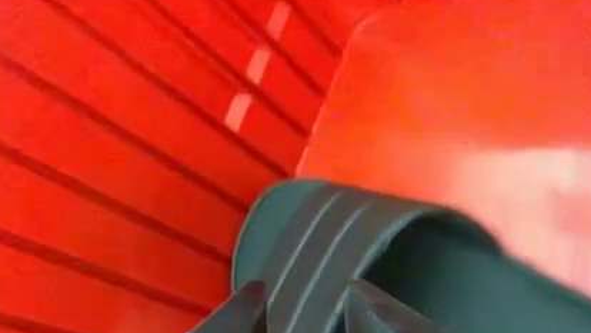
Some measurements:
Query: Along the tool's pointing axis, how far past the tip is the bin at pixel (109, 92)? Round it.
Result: Close to 14 centimeters.
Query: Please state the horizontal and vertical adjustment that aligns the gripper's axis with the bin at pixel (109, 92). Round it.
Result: Aligning the claw with the bin at pixel (109, 92) in the tool frame takes 9 centimeters to the left and 4 centimeters up.
